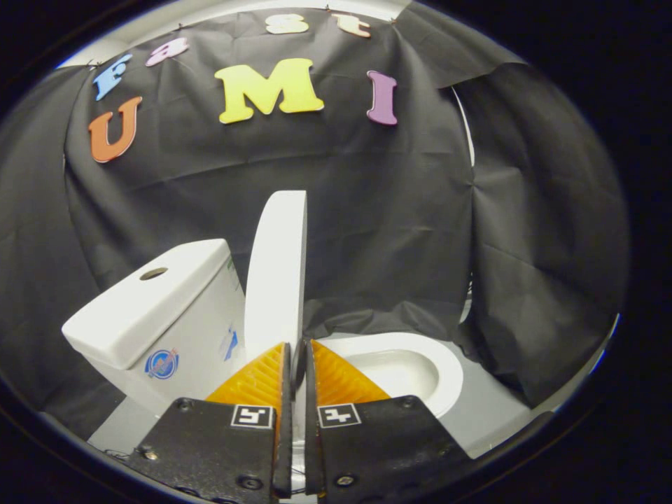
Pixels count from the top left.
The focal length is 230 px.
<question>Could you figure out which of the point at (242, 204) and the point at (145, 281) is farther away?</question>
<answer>The point at (242, 204)</answer>
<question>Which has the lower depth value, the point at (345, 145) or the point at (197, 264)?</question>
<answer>The point at (197, 264)</answer>
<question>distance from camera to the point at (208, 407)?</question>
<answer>6 centimetres</answer>
